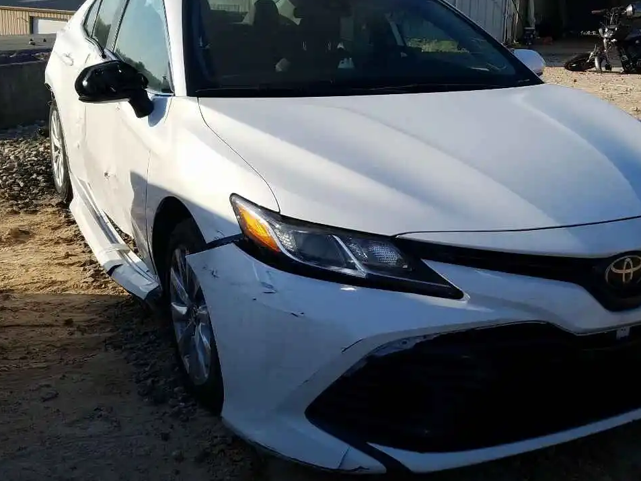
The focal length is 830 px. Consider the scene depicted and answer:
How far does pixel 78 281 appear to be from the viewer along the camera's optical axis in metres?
4.20

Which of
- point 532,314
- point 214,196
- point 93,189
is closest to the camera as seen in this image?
point 532,314

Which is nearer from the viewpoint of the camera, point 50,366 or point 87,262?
point 50,366

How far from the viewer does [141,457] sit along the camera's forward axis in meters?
2.73

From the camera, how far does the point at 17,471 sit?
268 centimetres

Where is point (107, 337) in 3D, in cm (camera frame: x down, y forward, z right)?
(41, 358, -90)

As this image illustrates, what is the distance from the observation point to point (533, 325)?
2.14 meters

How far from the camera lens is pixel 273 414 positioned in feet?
7.80

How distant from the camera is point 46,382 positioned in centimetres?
323

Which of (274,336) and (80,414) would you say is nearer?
(274,336)

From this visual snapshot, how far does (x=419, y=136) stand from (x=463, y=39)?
53.0 inches

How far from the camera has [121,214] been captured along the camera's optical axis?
3.67 m

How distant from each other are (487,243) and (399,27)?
6.13 feet

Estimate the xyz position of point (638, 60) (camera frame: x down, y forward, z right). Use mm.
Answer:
(-3005, 13395, 5321)

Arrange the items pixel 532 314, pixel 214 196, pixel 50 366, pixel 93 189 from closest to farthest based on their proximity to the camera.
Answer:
pixel 532 314
pixel 214 196
pixel 50 366
pixel 93 189

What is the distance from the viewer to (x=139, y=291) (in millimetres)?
3303

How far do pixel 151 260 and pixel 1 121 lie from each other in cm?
542

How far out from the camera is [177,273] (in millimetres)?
2954

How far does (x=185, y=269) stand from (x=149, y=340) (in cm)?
79

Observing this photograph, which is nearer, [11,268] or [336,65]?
[336,65]

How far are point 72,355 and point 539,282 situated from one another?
2064 mm

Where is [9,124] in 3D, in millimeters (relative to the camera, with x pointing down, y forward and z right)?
(-1111, 8089, -2960)

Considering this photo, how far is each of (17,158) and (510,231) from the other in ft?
17.3
